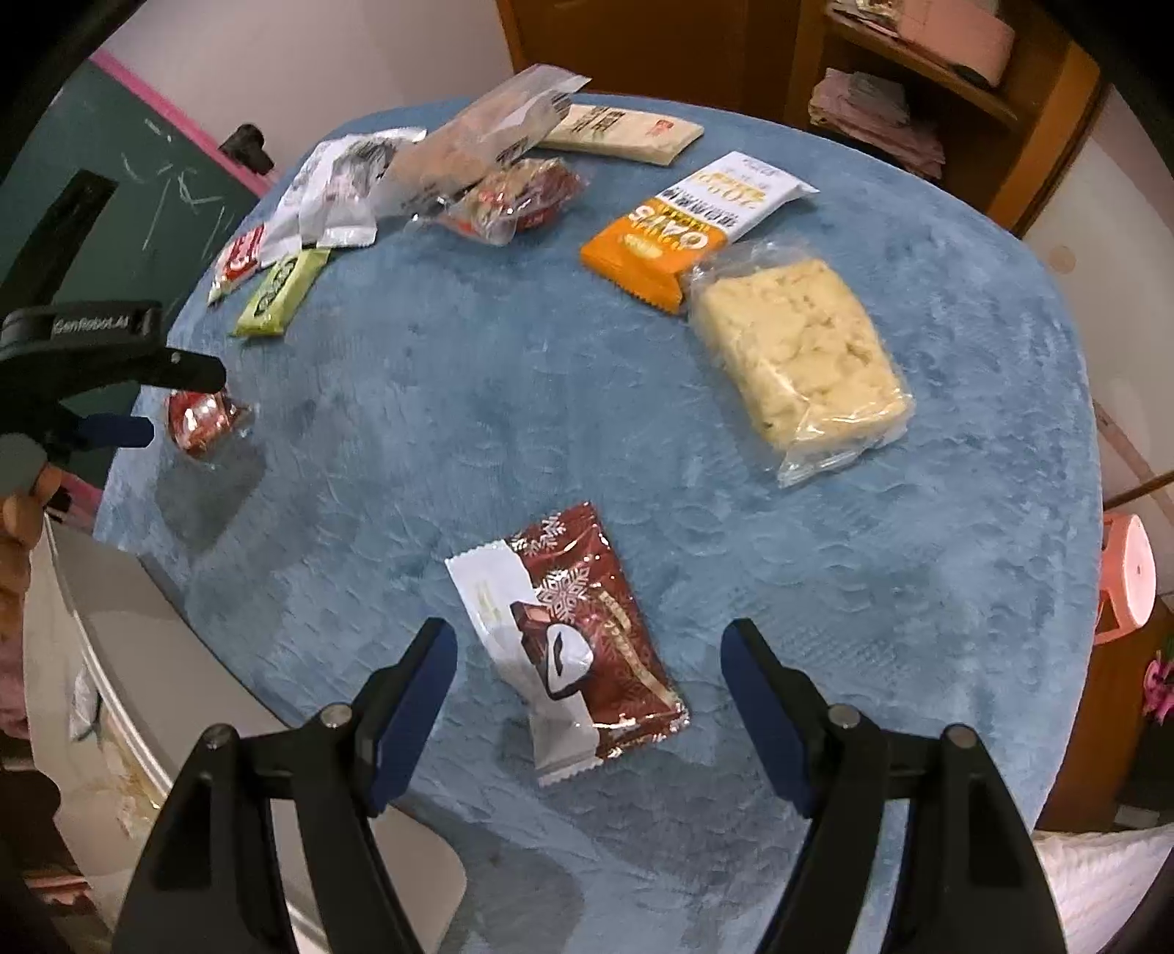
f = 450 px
Q: if the fingers only open to 1 inch, is the red packet at (548, 601) narrow enough for them? Reply YES or NO.
A: NO
Q: Horizontal position check: is the green packet at (271, 310) right or left of the red packet at (548, 601) in the image?
A: left
Q: To reach the red packet at (548, 601), which vertical direction in the picture must the green packet at (271, 310) travel?
A: down
Q: In terms of the image's left and right, which way does the orange packet at (646, 249) go to reach the green packet at (271, 310)?
A: left
Q: The red packet at (548, 601) is the goal: which vertical direction on screen gets the orange packet at (646, 249) there?
A: down
